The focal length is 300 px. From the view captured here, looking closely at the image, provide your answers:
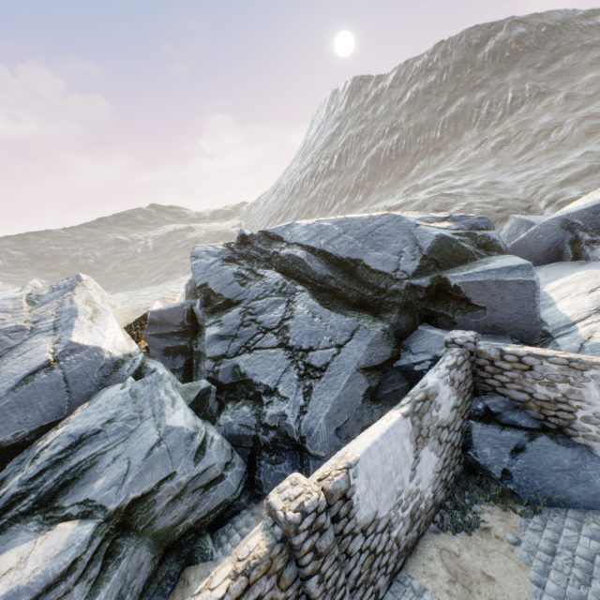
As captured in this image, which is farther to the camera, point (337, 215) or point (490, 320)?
point (337, 215)

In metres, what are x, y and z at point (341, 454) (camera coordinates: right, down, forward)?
(0.73, 2.70, 5.26)

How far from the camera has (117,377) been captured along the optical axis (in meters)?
11.0

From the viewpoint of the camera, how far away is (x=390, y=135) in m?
74.1

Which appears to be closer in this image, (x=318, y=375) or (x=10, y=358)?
(x=318, y=375)

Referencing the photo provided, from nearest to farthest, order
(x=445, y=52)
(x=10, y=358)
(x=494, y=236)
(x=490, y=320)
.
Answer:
(x=490, y=320)
(x=10, y=358)
(x=494, y=236)
(x=445, y=52)

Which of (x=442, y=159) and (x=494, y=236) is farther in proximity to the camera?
(x=442, y=159)

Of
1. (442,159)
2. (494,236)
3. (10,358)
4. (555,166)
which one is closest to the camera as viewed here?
(10,358)

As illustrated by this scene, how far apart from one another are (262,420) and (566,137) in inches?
2159

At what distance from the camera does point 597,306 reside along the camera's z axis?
8.93 m

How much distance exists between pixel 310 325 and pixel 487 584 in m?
6.93

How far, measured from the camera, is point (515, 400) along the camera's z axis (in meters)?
7.43

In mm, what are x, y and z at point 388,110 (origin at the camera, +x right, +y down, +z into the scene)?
(23440, -50229, 79375)

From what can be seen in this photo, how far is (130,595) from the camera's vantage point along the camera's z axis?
5.98m

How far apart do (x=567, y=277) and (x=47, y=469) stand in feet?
57.6

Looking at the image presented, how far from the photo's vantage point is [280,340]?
9766mm

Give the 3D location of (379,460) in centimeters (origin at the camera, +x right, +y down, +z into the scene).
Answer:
(144, 292, 545)

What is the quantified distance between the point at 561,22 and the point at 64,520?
102 m

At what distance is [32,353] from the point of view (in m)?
10.8

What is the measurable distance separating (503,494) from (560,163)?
42.3 m

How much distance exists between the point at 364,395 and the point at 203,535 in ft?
17.6

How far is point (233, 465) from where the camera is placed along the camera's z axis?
26.7 feet

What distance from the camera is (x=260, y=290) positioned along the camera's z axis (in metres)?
12.0
